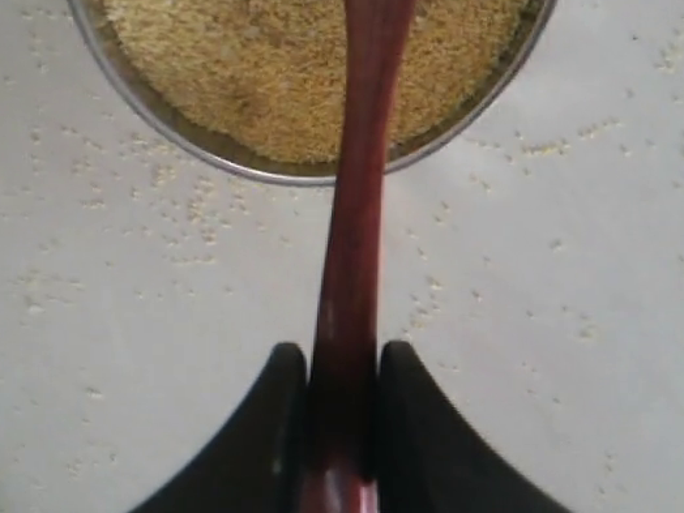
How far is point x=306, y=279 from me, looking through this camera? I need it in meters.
around 0.258 m
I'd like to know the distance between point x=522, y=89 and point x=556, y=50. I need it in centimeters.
around 1.6 cm
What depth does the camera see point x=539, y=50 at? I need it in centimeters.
around 21.6 cm
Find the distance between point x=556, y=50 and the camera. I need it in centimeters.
around 21.5 cm
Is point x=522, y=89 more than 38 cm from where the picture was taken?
no
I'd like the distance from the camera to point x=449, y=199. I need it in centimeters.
around 23.6 cm
